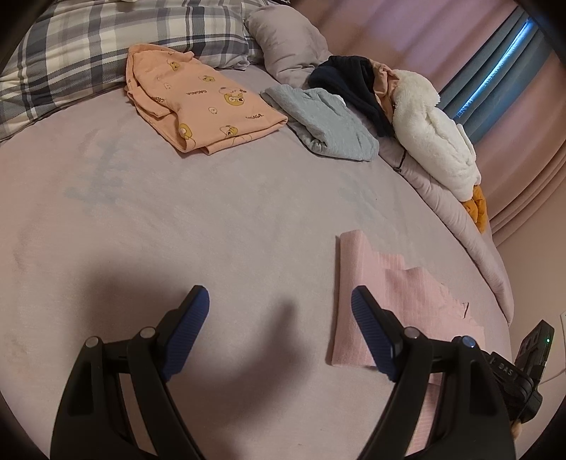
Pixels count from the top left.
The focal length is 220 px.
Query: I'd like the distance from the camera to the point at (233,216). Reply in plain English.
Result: The point at (233,216) appears at a camera distance of 183 millimeters.
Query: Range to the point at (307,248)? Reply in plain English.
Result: The camera is separated from the point at (307,248) by 205 millimeters.
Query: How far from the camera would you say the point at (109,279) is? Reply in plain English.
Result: The distance between the lens and the point at (109,279) is 102 millimeters.
